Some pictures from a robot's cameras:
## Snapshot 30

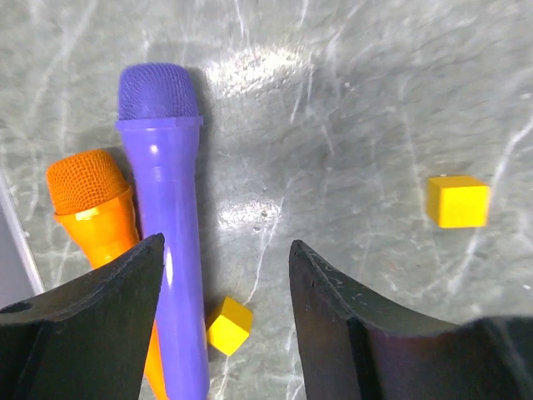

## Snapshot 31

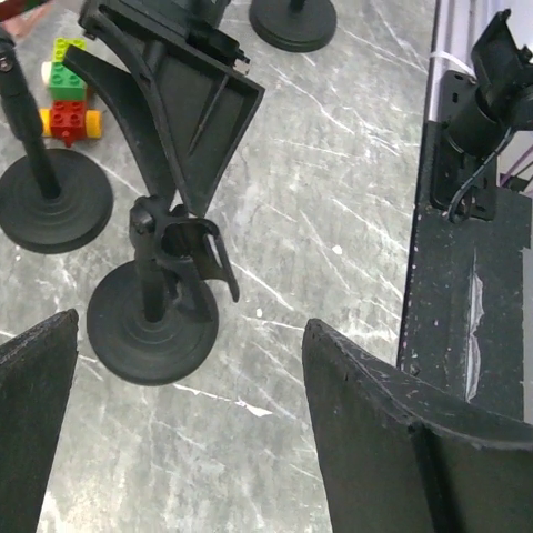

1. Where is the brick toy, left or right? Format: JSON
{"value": "left"}
